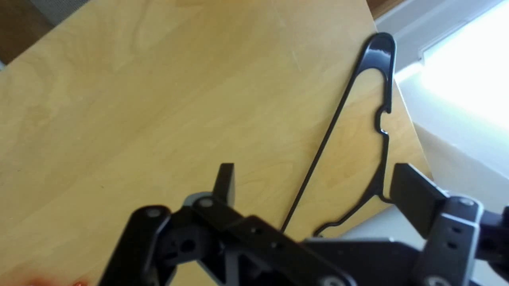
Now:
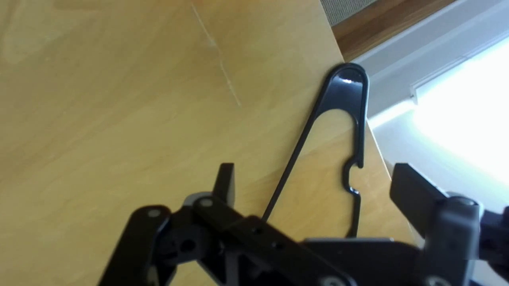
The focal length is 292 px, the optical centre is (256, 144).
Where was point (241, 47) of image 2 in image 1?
[303, 25]
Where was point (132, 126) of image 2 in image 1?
[222, 91]
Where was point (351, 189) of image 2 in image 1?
[382, 130]
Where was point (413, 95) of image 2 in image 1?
[421, 58]
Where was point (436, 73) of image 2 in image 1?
[440, 37]
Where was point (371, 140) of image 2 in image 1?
[397, 91]
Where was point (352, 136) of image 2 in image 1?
[383, 89]
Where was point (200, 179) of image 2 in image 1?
[270, 129]
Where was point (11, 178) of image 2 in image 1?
[135, 135]
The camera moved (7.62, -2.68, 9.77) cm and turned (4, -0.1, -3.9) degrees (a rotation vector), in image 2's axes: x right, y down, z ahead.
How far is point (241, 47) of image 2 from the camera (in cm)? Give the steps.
In image 1: (303, 25)
Lens distortion: small
With the camera's turn undone = (303, 25) rotated by (-4, 0.1, 3.9) degrees = (309, 51)
Shift in x = 309 - 241 = 68 px
Pixels from centre = 309 - 256 = 53 px
Depth = (focal length * move right - pixels from centre * move ahead) / shift = (292 * 7.62 - 53 * 9.77) / 68 = (2225.04 - 517.81) / 68 = 1707.23 / 68 = 25.1 cm
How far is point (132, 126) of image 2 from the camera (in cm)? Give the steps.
In image 1: (222, 91)
Lens distortion: small
With the camera's turn undone = (222, 91) rotated by (-4, 0.1, 3.9) degrees = (226, 110)
Shift in x = 226 - 132 = 94 px
Pixels from centre = 226 - 256 = -30 px
Depth = (focal length * move right - pixels from centre * move ahead) / shift = (292 * 7.62 - (-30) * 9.77) / 94 = (2225.04 - (-293.1)) / 94 = 2518.14 / 94 = 26.8 cm
